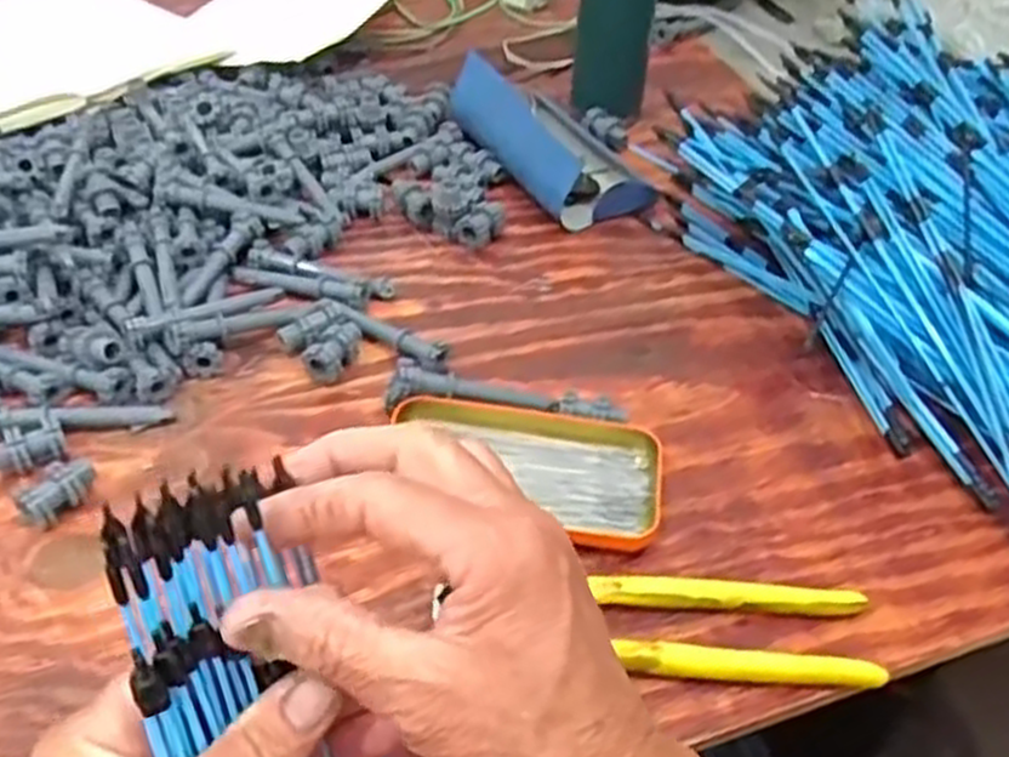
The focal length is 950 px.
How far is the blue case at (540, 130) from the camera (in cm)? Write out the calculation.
Edge pixels: (468, 51), (645, 210)
Actual span ≈ 17.7 cm
Apparent span = √((645 - 468)² + (210 - 51)²) = 238 px
Depth = focal length · actual span / apparent span = 950 · 17.7 / 238 = 70.7 cm
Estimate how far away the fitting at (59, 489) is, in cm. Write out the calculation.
Edge pixels: (21, 516), (92, 464)
Actual span ≈ 4.3 cm
Apparent span = √((92 - 21)² + (516 - 464)²) = 88 px
Depth = focal length · actual span / apparent span = 950 · 4.3 / 88 = 46.4 cm
